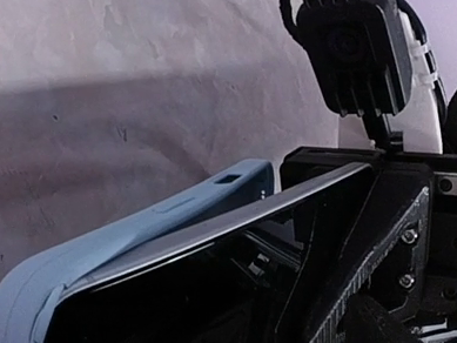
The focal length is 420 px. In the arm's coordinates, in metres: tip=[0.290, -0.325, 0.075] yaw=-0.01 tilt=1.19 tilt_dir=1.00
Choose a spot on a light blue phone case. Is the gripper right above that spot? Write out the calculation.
Light blue phone case: at (129, 235)
Going straight down, the gripper lands at: (55, 313)
Offset right in the picture: about -0.029 m (as if seen from straight overhead; perspective puts the point's pixel right of the landing spot)
Offset up in the picture: about 0.018 m
Picture right, in the arm's axes = (cos(yaw), sin(yaw)) = (cos(-0.01), sin(-0.01)) = (1.000, -0.010)
Picture up, in the arm's axes = (-sin(yaw), cos(yaw)) = (0.010, 1.000)
Move = offset right * picture right + offset up * picture up = -0.029 * (1.000, -0.010) + 0.018 * (0.010, 1.000) = (-0.029, 0.018) m
New position = tip + move = (0.290, -0.325) + (-0.029, 0.018) = (0.261, -0.307) m
Distance to move = sqrt((-0.029)^2 + 0.018^2) = 0.034 m
Lined up (within 0.02 m)? 0.034 >= 0.02, so no
